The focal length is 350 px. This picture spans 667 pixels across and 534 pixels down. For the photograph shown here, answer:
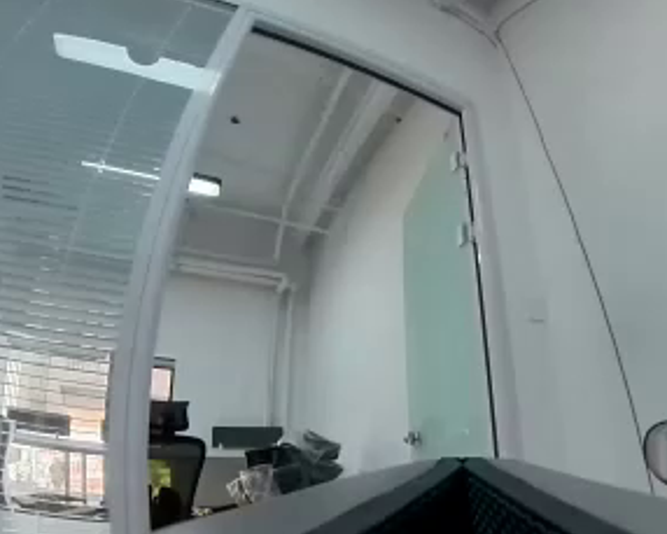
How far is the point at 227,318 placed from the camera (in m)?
4.477

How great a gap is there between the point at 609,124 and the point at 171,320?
4.561 metres

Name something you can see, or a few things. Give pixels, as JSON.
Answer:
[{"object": "door", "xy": [437, 320]}]

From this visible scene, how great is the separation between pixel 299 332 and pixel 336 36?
385.3 cm

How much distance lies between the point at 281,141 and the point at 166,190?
2940mm

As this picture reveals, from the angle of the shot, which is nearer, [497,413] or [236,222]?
[497,413]

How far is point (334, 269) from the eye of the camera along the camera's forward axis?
3.694m

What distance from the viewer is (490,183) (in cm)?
122.2

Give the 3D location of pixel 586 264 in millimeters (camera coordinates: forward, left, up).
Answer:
(921, -791, 18)

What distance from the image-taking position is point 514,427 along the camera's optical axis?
896mm

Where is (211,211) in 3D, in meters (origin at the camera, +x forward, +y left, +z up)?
(4.650, 1.564, 0.704)

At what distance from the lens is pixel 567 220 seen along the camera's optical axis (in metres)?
1.020

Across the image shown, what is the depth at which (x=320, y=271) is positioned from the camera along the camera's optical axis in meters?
4.203

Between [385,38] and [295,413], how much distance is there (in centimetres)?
409.5

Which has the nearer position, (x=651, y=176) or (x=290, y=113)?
(x=651, y=176)

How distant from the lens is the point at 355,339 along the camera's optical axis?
2.825 meters

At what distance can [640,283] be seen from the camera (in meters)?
0.726
